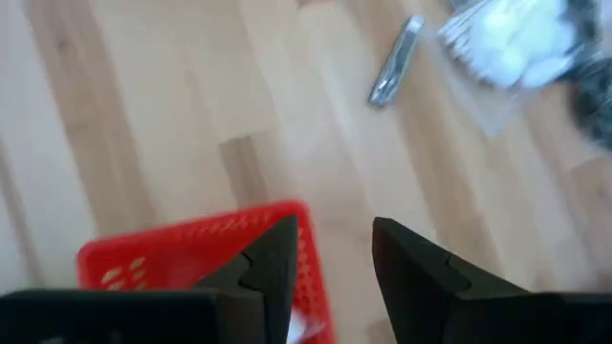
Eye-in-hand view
**Question:** If you measured from the camera, how much farther would the spot at pixel (153, 240) be than the spot at pixel (288, 240) in mm? Answer in a sentence.
**Answer:** Relative to the spot at pixel (288, 240), the spot at pixel (153, 240) is further back by 76 mm.

**Question:** Can you tell if the spot at pixel (468, 150) is more than 100 mm away from the camera?
**Answer:** yes

**Question:** What distance is the spot at pixel (184, 14) from the camera at in mm? Answer in a sentence.
**Answer:** The camera depth at the spot at pixel (184, 14) is 217 mm.

**Question:** Can you see whether the spot at pixel (578, 256) or the spot at pixel (199, 221) is farther from the camera? Answer in a sentence.
**Answer:** When the spot at pixel (578, 256) and the spot at pixel (199, 221) are compared by camera distance, the farther is the spot at pixel (578, 256).

**Question:** the depth at the spot at pixel (140, 241) in mm? Answer in a sentence.
**Answer:** The camera depth at the spot at pixel (140, 241) is 154 mm.

**Question:** Please compute the straight-line distance between the spot at pixel (184, 14) and the spot at pixel (468, 150). Use mm. Answer in a sentence.
**Answer:** From the spot at pixel (184, 14) to the spot at pixel (468, 150) it is 235 mm.

